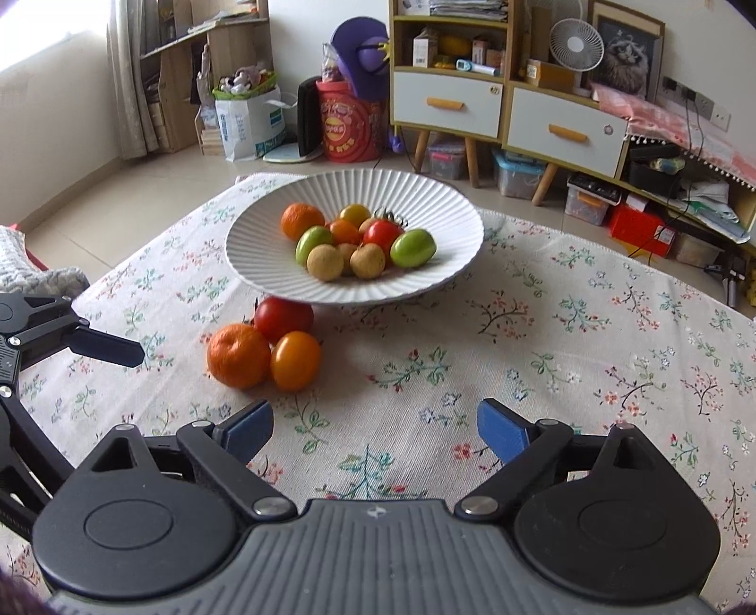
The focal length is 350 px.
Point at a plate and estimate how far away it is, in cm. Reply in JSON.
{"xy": [261, 255], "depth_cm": 26.1}
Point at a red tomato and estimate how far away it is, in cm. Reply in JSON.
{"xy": [277, 317], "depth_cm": 21.6}
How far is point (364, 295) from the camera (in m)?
0.212
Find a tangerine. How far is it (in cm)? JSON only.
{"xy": [237, 349], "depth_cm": 19.3}
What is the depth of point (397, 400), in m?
0.201
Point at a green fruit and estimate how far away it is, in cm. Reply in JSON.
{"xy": [413, 248], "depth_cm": 23.9}
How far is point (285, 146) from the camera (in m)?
1.425
